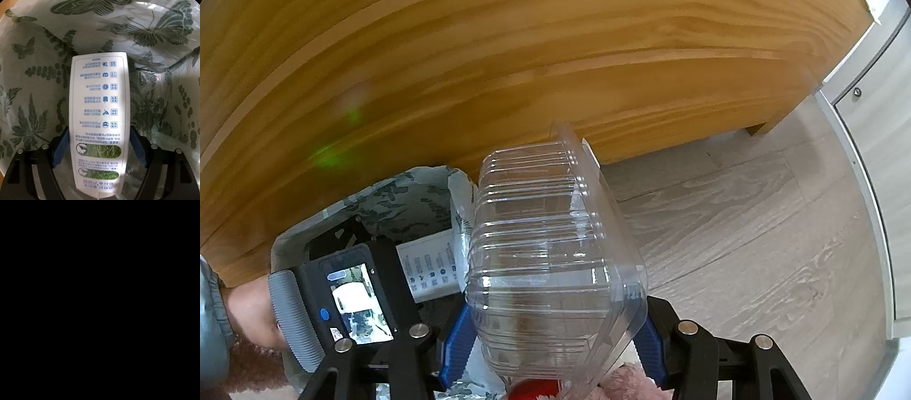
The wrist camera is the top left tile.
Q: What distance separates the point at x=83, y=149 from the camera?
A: around 90 millimetres
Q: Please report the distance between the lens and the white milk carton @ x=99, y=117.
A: around 91 millimetres
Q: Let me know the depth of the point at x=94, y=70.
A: around 98 millimetres
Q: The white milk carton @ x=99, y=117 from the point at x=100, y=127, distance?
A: around 11 millimetres
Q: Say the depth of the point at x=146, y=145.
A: around 73 millimetres
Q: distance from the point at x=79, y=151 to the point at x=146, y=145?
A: around 70 millimetres
